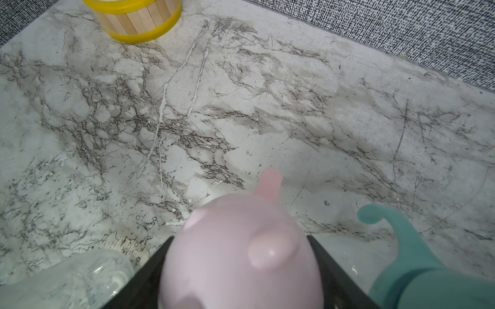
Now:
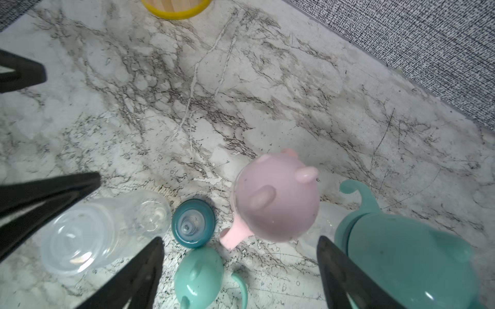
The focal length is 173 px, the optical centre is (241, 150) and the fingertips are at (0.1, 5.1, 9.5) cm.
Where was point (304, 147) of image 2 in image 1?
[302, 162]
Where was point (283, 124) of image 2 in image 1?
[273, 137]
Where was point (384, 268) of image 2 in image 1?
out of view
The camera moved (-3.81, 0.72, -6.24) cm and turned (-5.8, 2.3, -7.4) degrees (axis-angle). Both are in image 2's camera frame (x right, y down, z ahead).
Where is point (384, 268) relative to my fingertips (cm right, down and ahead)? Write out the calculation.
Match in image 1: out of view, so can't triangulate
Depth by eye ~ 12.5 cm
Right of the camera ~ 10.4 cm
Down from the camera ~ 8.0 cm
Offset = (right, down, depth) - fingertips = (10.4, 8.0, 12.5) - (0.1, 5.1, 9.5) = (10.3, 2.9, 3.0) cm
Is that point where the fingertips would close? no
